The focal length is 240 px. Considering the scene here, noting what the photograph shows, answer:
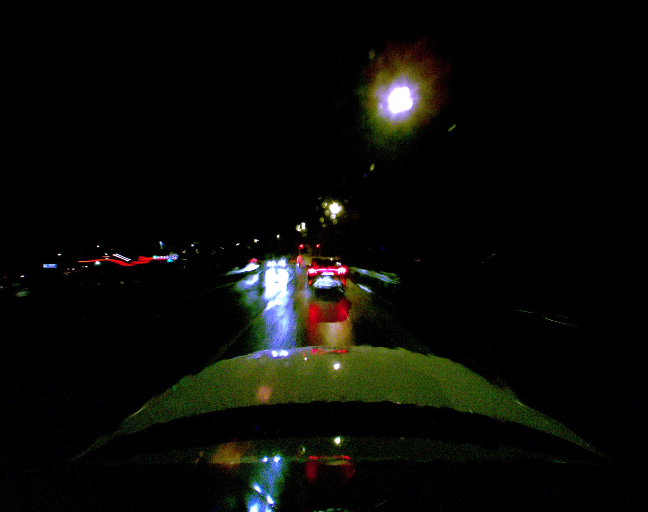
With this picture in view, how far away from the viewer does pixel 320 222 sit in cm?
4048

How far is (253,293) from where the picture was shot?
1022cm

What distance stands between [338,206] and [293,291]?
1031 inches

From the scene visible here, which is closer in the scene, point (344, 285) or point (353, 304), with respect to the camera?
point (353, 304)

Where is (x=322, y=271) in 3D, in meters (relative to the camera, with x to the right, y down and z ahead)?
(-0.25, 0.67, 9.70)

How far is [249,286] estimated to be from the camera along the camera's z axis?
1281 cm

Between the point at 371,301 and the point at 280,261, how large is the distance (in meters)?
28.1

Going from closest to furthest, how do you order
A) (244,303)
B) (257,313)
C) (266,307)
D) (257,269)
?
(257,313) → (266,307) → (244,303) → (257,269)

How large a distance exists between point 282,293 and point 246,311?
3.35 m

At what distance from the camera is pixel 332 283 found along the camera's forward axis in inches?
378

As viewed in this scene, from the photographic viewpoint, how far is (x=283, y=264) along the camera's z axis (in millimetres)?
35103

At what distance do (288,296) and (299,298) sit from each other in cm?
82

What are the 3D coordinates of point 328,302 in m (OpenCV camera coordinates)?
(-0.01, 1.53, 7.91)

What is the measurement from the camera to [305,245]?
27195 millimetres

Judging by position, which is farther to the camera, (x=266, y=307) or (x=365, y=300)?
(x=365, y=300)

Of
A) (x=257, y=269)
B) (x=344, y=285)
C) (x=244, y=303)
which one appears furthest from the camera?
(x=257, y=269)

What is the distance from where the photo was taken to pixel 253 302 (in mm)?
8227

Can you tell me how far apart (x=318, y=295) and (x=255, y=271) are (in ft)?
58.1

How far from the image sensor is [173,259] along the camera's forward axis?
27359 millimetres

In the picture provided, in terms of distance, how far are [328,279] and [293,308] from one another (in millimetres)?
2849

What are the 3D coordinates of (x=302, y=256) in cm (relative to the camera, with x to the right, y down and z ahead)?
(-288, 18, 2713)

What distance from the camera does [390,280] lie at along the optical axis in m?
9.48

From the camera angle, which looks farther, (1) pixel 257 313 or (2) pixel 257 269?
(2) pixel 257 269
